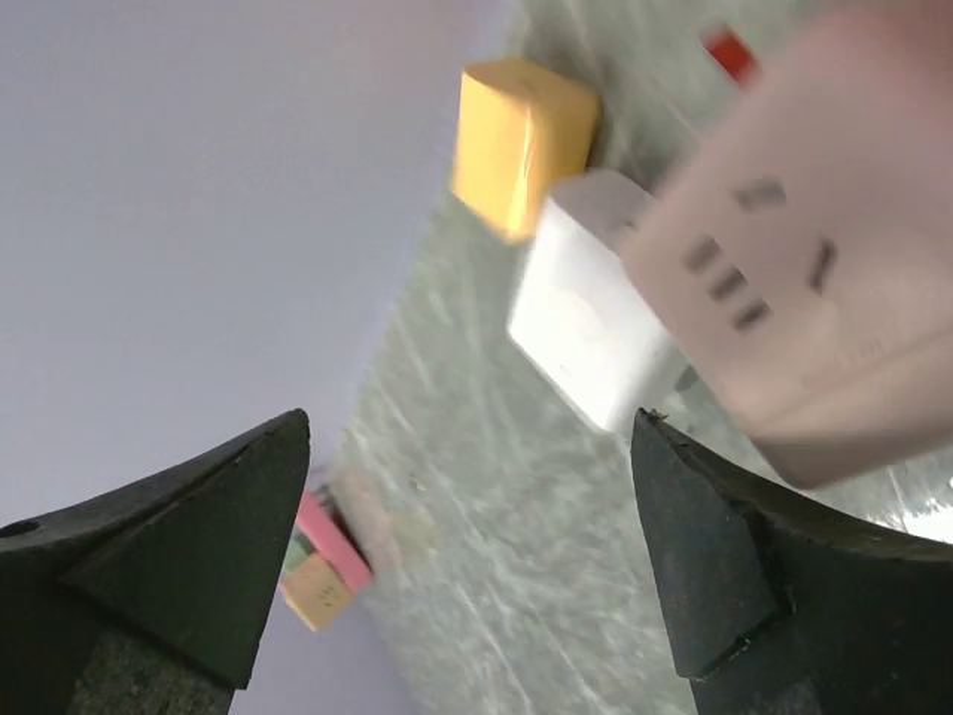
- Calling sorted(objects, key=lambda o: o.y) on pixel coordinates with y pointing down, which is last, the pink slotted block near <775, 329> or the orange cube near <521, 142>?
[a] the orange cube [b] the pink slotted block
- [b]
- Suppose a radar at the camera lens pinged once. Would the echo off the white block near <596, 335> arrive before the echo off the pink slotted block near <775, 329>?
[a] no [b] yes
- [a]
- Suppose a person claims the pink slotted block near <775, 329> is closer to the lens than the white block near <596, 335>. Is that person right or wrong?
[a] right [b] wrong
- [a]
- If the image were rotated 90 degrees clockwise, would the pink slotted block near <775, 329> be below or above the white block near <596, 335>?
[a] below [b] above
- [a]
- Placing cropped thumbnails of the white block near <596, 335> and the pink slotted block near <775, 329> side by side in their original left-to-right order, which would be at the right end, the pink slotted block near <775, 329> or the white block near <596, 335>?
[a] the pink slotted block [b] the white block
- [a]
